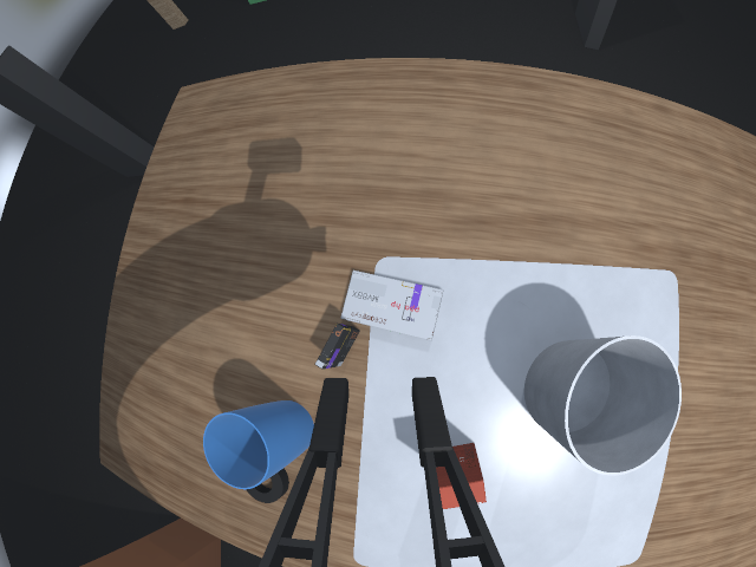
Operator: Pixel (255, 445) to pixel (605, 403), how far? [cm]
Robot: 42.0 centimetres.
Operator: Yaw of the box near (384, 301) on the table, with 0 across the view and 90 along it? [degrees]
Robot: 14°.
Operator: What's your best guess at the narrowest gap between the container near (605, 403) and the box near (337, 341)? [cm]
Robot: 20.1 centimetres.
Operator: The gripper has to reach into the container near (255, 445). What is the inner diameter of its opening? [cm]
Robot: 7.5 centimetres.
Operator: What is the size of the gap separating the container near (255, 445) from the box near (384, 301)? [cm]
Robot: 12.0 centimetres.
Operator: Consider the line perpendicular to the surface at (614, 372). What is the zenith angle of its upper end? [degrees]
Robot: 89°.
